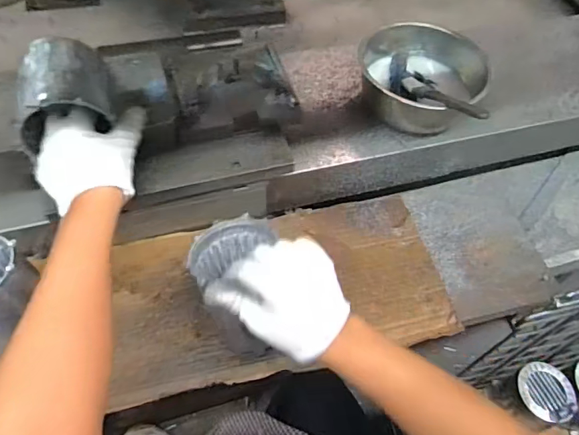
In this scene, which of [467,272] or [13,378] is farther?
[467,272]

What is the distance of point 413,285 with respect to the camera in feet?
1.929

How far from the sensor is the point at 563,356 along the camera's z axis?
0.815 m

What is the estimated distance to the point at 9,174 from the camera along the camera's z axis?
568 mm

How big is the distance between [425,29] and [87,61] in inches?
18.51

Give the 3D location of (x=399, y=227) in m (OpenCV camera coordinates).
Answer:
(0.156, 0.013, 0.639)

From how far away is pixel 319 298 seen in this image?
43.8cm

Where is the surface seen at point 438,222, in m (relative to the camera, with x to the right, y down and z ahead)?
(0.218, 0.007, 0.656)

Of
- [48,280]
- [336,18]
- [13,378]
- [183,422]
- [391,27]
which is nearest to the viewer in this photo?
[13,378]

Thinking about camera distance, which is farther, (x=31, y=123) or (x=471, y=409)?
(x=31, y=123)

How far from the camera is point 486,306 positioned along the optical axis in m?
0.582

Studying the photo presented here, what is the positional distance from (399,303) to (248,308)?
0.757 feet

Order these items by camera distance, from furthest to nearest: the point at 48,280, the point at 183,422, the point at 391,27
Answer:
the point at 183,422
the point at 391,27
the point at 48,280

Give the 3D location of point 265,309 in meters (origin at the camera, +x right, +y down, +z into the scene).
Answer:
(-0.021, 0.083, 0.422)

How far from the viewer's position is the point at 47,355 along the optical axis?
36.0 centimetres

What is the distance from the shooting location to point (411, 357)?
0.447m

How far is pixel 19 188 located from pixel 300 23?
67.4 centimetres

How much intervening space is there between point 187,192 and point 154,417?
74.6 centimetres

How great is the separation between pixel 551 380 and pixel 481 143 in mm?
391

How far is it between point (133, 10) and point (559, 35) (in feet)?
2.908

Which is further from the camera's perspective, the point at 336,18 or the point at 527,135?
the point at 336,18

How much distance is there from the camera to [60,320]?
37.8cm

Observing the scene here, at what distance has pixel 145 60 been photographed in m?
0.607
